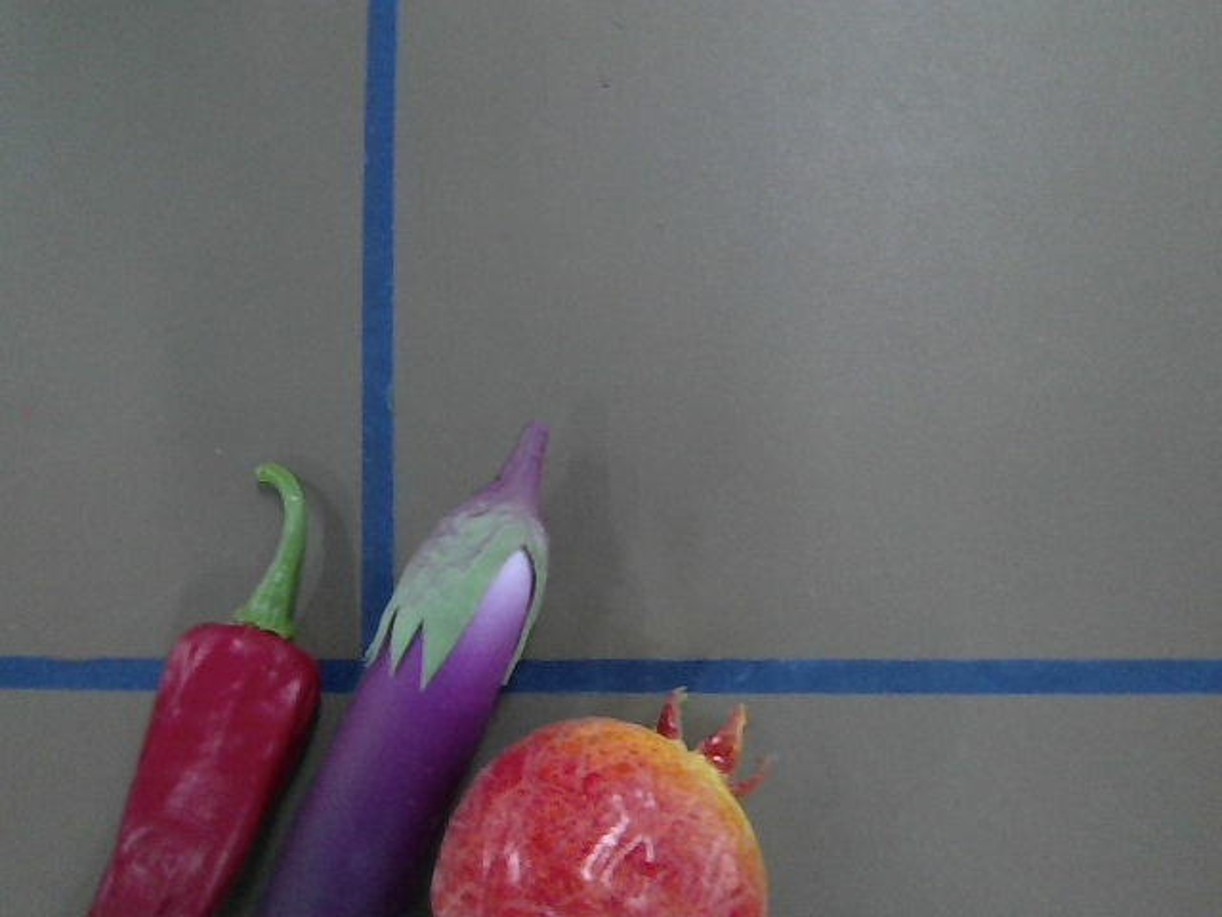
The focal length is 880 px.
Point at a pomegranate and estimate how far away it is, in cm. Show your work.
Pixel: (596, 816)
Edges: (461, 803), (737, 803)
Size in the image = 737 - 461 = 276 px
True size ≈ 6.1 cm
Depth = focal length * true size / size in the image = 880 * 6.1 / 276 = 19.4 cm
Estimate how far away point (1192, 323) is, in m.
0.267
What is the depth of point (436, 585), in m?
0.233
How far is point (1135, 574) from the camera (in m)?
0.258
